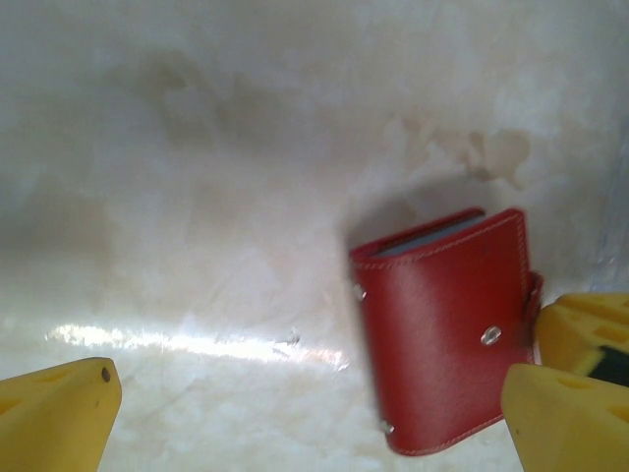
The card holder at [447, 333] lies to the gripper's right.
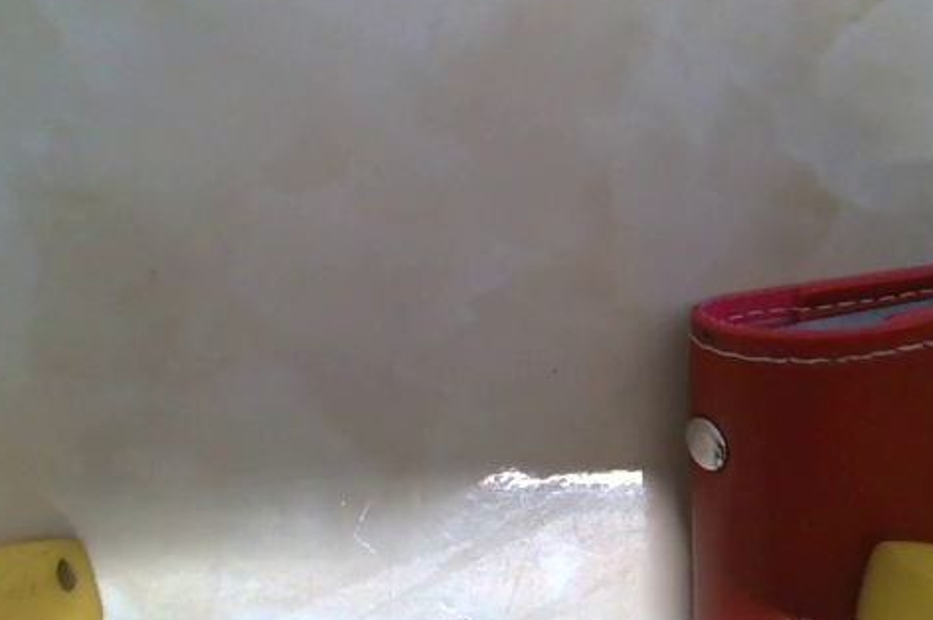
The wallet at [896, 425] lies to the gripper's right.
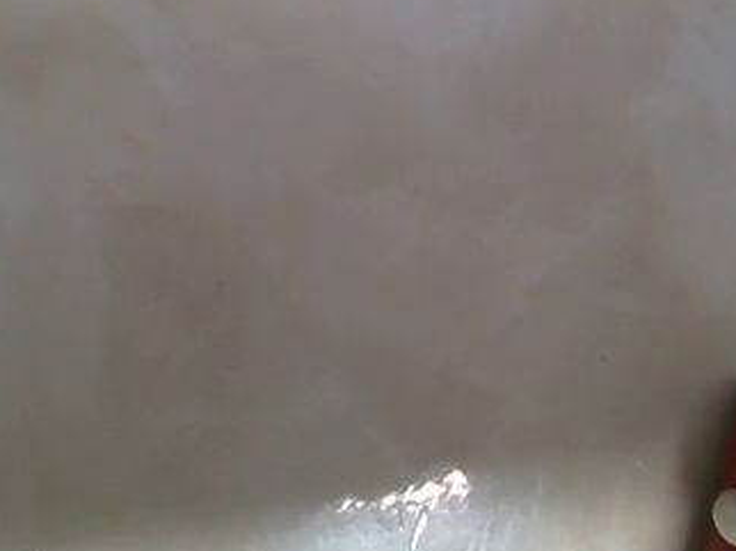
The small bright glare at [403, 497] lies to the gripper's right.
